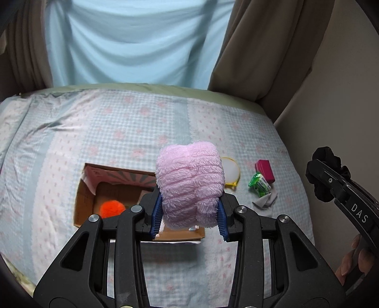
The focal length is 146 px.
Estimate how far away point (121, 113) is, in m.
0.578
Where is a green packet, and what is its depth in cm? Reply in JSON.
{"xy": [259, 185], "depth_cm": 47.5}
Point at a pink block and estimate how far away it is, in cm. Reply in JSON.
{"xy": [265, 170], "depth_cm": 52.3}
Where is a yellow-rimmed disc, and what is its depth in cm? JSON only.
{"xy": [231, 170], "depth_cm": 51.9}
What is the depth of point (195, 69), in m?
0.928
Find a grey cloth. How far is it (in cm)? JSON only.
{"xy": [266, 201], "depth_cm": 45.7}
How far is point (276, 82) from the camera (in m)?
0.765
